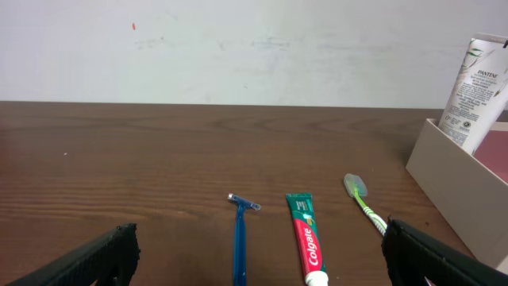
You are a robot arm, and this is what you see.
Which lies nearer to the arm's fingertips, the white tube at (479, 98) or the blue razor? blue razor
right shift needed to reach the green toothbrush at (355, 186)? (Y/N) Y.
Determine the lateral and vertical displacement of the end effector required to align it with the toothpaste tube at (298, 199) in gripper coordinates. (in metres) right: 0.058 / down: 0.145
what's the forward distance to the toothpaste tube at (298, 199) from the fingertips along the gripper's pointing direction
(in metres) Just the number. 0.203
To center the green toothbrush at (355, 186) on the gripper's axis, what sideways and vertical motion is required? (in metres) right: 0.143 / down: 0.143
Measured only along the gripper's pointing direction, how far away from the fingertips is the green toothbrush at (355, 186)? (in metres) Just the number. 0.232
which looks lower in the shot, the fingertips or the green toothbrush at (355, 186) The fingertips.
